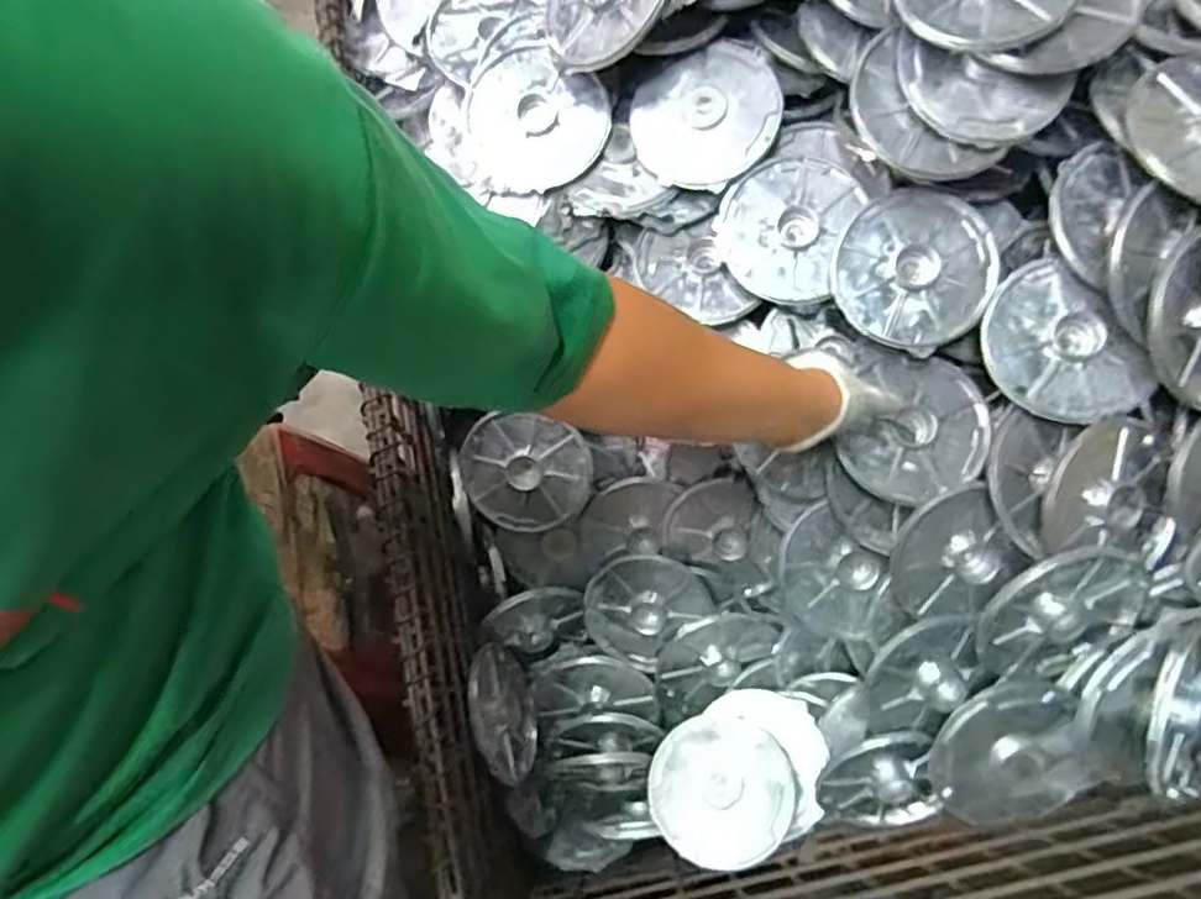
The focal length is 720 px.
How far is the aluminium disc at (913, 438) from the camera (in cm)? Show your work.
Edge pixels: (836, 437), (981, 471)
True span ≈ 13.5 cm
Span in the image = sqrt((981 - 836)^2 + (471 - 437)^2) = 149 px
Depth = focal length * true span / span in the image = 720 * 13.5 / 149 = 65.2 cm
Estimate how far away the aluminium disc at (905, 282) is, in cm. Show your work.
Edge pixels: (829, 271), (1000, 271)
True span ≈ 15.3 cm
Span in the image = 1000 - 829 = 171 px
Depth = focal length * true span / span in the image = 720 * 15.3 / 171 = 64.4 cm
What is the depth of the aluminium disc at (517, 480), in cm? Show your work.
Edge pixels: (459, 473), (594, 473)
True span ≈ 14.6 cm
Span in the image = 594 - 459 = 135 px
Depth = focal length * true span / span in the image = 720 * 14.6 / 135 = 77.9 cm
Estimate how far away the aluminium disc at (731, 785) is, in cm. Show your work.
Edge pixels: (724, 717), (724, 873)
True span ≈ 15.5 cm
Span in the image = 873 - 717 = 156 px
Depth = focal length * true span / span in the image = 720 * 15.5 / 156 = 71.5 cm
